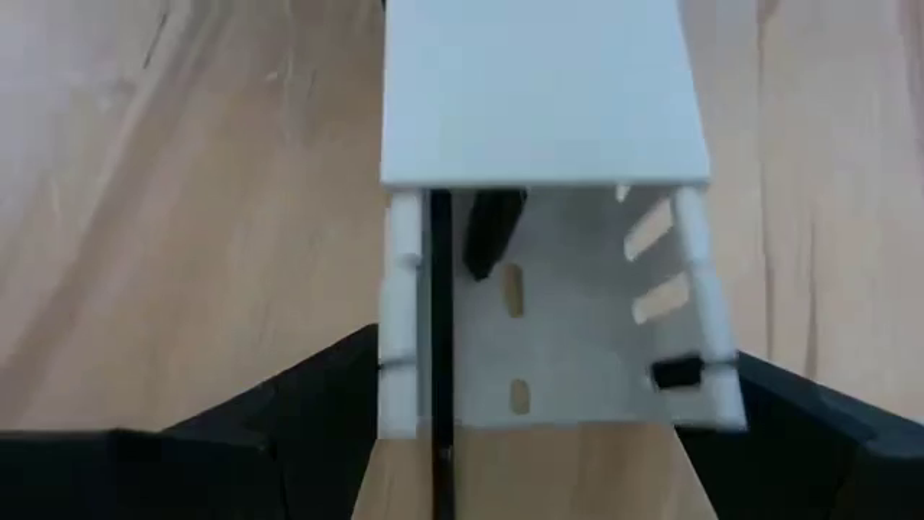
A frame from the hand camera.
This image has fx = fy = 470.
> For the fingers to point straight at the ziptie at (x=438, y=312), how much horizontal and vertical travel is needed? [inches]
Left by 0.6 inches, then up by 0.4 inches.
> Give the depth of the ziptie at (x=438, y=312) relative to the camera.
a. 4.0 inches b. 7.6 inches
a
